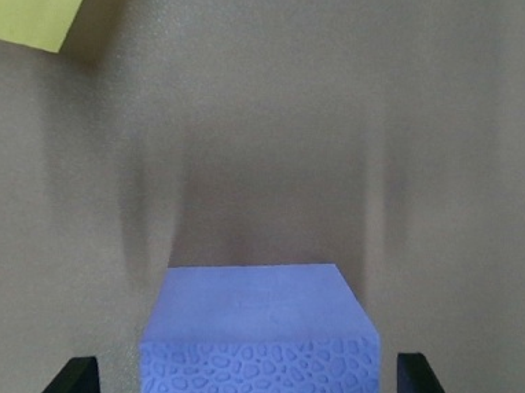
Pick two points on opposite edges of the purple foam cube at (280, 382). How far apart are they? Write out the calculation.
True span ≈ 5.8 cm
Edges: (140, 382), (378, 382)
Apparent span = 378 - 140 = 238 px
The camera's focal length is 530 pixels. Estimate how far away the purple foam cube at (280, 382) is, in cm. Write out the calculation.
Distance = focal length * true span / apparent span = 530 * 5.8 / 238 = 12.9 cm
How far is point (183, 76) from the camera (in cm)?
17.7
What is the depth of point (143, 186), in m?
0.18
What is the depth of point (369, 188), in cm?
18.9
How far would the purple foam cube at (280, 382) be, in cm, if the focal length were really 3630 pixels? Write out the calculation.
Distance = focal length * true span / apparent span = 3630 * 5.8 / 238 = 88.5 cm
